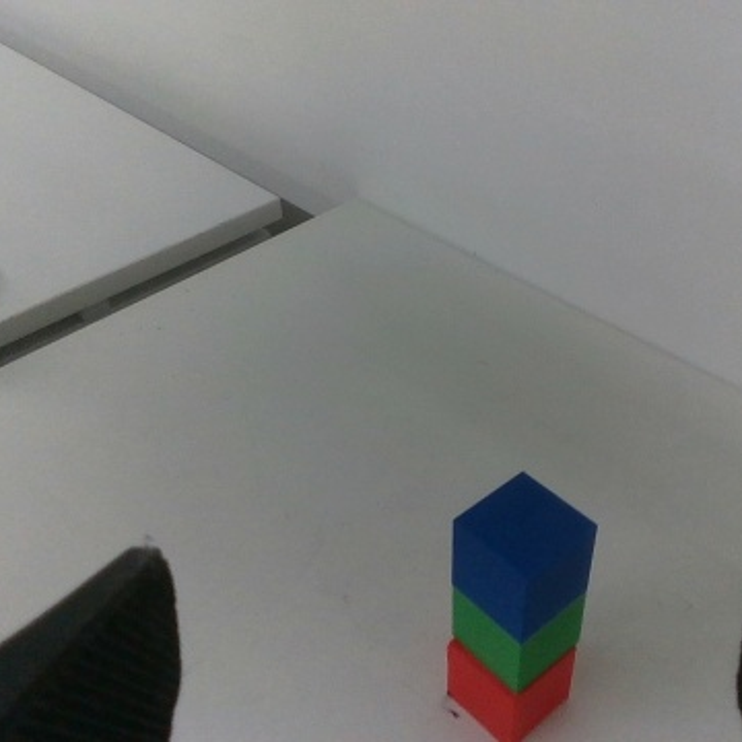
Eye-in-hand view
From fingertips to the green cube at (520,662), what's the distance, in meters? 0.371 m.
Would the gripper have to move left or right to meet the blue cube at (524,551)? Right.
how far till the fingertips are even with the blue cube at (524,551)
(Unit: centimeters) 27.9 cm.
